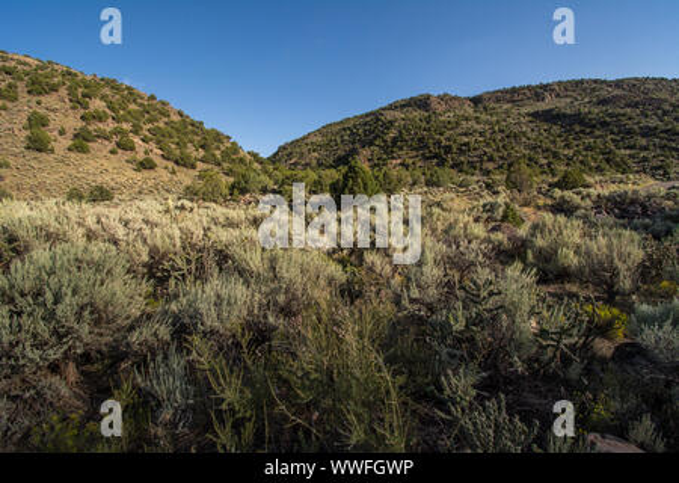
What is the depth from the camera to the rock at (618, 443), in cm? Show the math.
Edge pixels: (590, 444), (643, 450)
Physical span across the view ≈ 30.6 cm
Span in pixels = √((643 − 590)² + (450 − 444)²) = 53 px
Focal length ≈ 270 px
Distance from the camera = focal length × physical span / span in pixels = 270 × 30.6 / 53 = 155.9 cm
